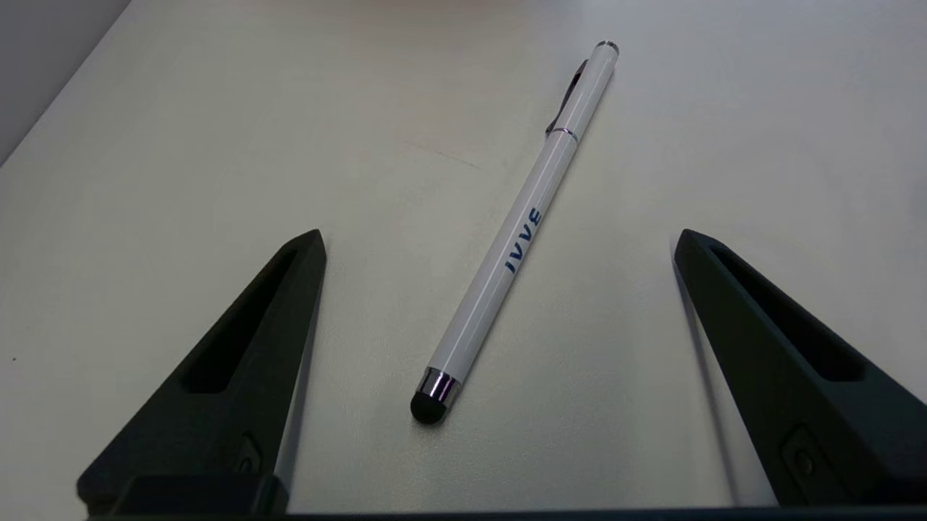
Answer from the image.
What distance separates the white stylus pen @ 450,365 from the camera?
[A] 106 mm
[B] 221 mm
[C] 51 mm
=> A
